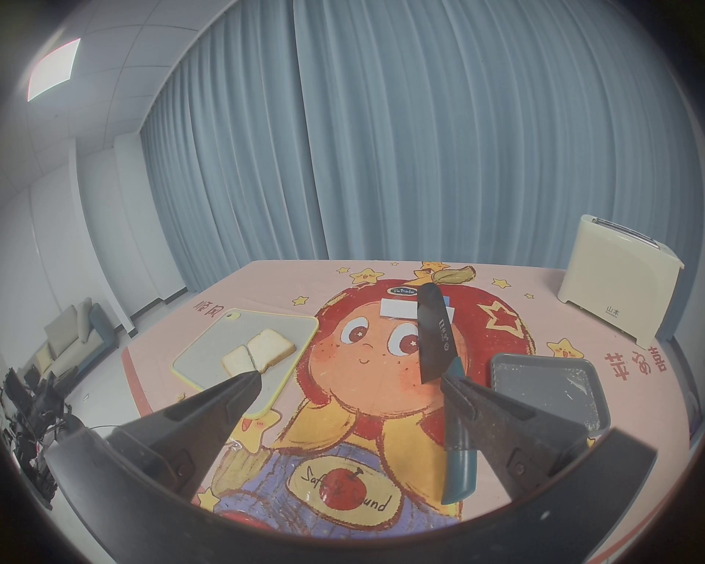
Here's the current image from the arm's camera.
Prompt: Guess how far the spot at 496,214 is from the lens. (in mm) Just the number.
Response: 731

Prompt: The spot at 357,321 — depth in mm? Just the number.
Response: 320

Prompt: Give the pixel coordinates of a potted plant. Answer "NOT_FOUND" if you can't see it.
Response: NOT_FOUND

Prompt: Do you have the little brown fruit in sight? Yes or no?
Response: No

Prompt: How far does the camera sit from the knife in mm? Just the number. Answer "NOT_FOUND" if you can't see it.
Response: 186

